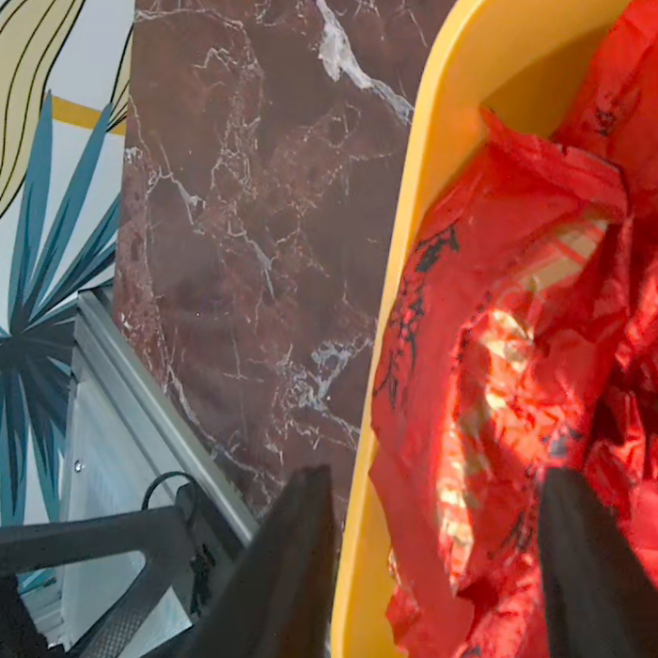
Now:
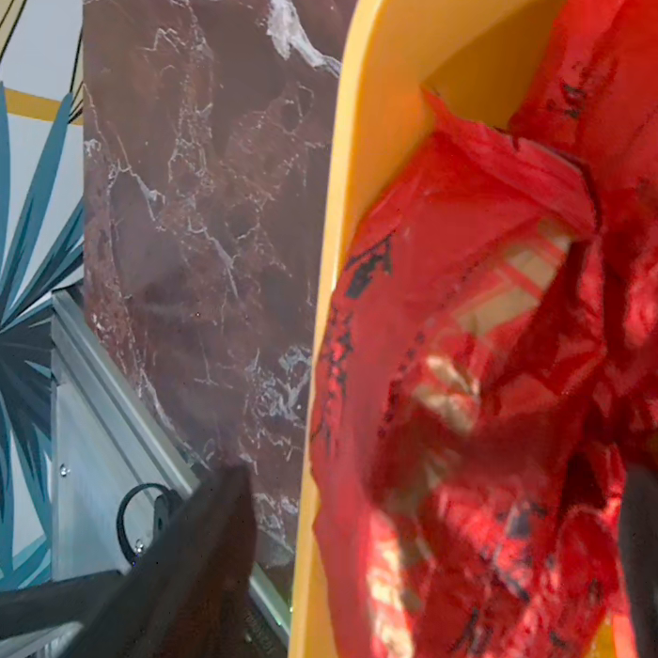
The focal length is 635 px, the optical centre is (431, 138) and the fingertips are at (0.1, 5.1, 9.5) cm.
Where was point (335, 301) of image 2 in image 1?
[404, 276]
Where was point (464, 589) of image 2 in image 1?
[513, 497]
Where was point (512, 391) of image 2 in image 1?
[558, 340]
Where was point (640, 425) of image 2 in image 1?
[650, 382]
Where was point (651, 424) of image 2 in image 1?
out of view
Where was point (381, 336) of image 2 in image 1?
[451, 297]
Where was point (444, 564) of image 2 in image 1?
[498, 476]
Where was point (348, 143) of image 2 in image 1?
[421, 149]
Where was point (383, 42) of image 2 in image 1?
[454, 71]
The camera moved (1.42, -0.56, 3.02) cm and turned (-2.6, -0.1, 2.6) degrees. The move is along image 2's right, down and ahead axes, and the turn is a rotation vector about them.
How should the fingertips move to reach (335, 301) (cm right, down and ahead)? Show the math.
Match in image 1: (404, 276)
Lens distortion: small
With the camera's turn undone = (404, 276) rotated by (2.6, 0.1, -2.6) degrees = (411, 247)
Disparity in x = 411 - 335 = 76 px
Pixels from centre = 411 - 431 = -20 px
Depth = (focal length * move right - pixels from centre * move ahead) / disparity = (635 * 1.42 - (-20) * 3.02) / 76 = (901.7 - (-60.4)) / 76 = 962.1 / 76 = 12.7 cm
Right of the camera: about -1.9 cm
Down from the camera: about 3.0 cm
From the fingertips = (right, down, depth) - fingertips = (-1.9, 3.0, 12.7) - (0.1, 5.1, 9.5) = (-2.0, -2.1, 3.2) cm
If I closed now, would that point be between the fingertips? no
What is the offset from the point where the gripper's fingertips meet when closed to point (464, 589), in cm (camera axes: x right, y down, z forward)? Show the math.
Match in image 1: (513, 497)
Lens distortion: small
With the camera's turn undone = (513, 497) rotated by (2.6, 0.1, -2.6) degrees = (527, 456)
Disparity in y = 456 - 589 = -133 px
Pixels from centre = 456 - 138 = 318 px
Depth = (focal length * move down - pixels from centre * move ahead) / disparity = (635 * (-0.56) - 318 * 3.02) / (-133) = (-355.6 - 960.36) / (-133) = -1315.96 / (-133) = 9.9 cm
Right of the camera: about 0.5 cm
Down from the camera: about 6.6 cm
From the fingertips = (right, down, depth) - fingertips = (0.5, 6.6, 9.9) - (0.1, 5.1, 9.5) = (0.4, 1.5, 0.4) cm
If I closed now, would that point be between the fingertips? maybe
